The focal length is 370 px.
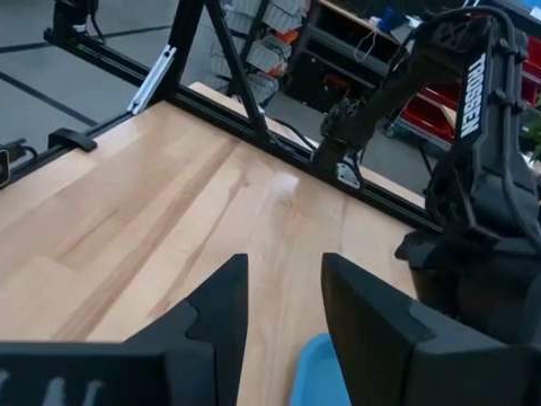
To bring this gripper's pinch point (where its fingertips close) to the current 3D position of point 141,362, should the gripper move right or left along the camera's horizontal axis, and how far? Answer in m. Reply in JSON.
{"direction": "left", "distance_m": 0.016}

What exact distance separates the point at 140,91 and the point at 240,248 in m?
0.365

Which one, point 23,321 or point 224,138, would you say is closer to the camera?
point 23,321

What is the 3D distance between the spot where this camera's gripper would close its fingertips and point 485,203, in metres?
0.224

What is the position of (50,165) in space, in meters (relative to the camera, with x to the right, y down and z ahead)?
(-0.279, -0.048, 0.444)

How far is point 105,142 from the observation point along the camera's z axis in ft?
1.740

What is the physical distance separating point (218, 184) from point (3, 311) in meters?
0.340

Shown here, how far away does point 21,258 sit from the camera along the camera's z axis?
32.9 cm

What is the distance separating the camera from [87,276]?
34.6 centimetres

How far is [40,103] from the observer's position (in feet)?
6.232

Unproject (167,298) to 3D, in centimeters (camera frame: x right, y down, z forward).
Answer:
(-10.6, 9.8, 36.8)

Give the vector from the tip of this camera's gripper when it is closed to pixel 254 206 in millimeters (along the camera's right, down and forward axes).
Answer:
(-30, -13, 456)

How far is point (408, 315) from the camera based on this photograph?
0.069m

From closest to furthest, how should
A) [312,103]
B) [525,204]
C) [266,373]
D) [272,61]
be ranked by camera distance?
[525,204]
[266,373]
[272,61]
[312,103]

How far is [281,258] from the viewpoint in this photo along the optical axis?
1.637ft

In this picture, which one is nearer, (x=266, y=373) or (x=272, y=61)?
(x=266, y=373)

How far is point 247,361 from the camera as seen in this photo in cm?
35.3

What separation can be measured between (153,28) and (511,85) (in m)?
3.959

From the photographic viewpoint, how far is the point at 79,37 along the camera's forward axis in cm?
69.9

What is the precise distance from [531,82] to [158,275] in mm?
4546

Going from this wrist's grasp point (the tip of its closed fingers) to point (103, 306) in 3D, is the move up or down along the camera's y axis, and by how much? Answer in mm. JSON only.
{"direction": "down", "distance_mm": 77}

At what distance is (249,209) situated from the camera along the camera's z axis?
558 millimetres

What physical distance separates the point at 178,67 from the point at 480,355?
2.411ft

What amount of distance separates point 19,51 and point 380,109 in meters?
2.544

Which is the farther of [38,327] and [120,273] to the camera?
[120,273]

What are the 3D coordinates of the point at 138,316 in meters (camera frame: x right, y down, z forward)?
(-0.126, 0.108, 0.338)

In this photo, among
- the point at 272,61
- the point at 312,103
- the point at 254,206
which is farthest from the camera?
the point at 312,103
